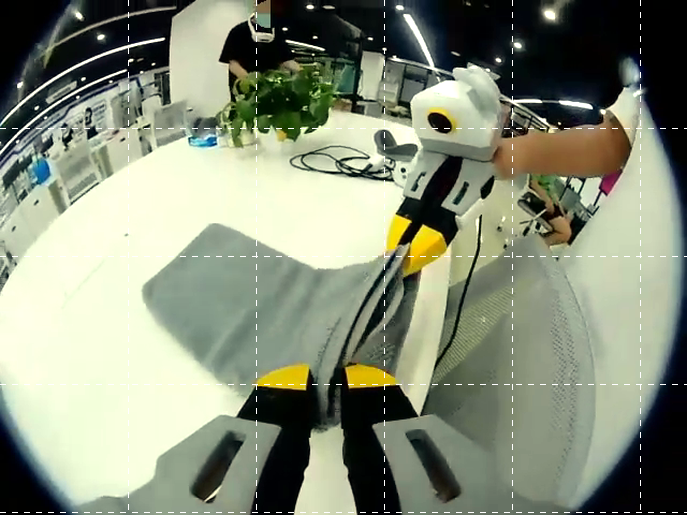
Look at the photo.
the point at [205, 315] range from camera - 23.6 cm
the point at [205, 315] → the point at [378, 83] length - 702.2 cm
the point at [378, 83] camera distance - 487.6 cm
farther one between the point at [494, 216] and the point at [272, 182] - The point at [494, 216]
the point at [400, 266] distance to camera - 17.3 cm
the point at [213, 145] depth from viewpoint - 69.8 cm
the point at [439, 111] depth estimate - 14.5 cm
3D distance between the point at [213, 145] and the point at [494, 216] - 303.3 cm
